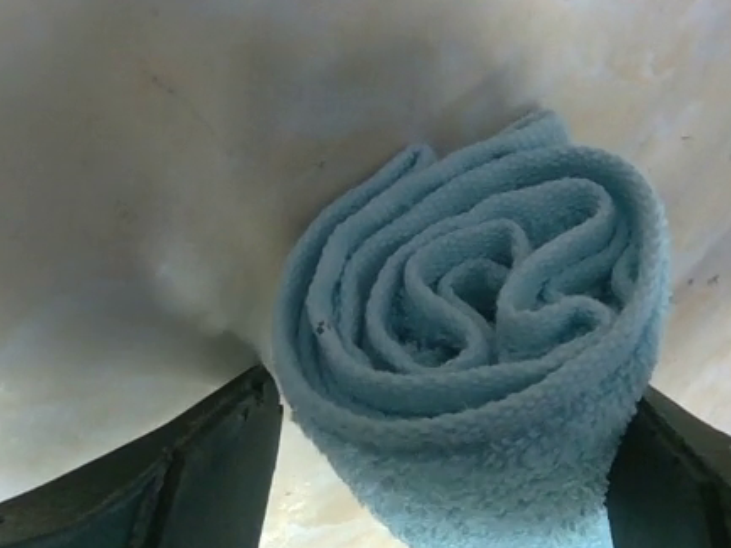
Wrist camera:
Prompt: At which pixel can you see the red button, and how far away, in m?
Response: no red button visible

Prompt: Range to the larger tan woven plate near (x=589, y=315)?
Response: no larger tan woven plate in view

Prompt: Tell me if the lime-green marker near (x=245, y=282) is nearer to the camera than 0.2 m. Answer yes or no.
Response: no lime-green marker in view

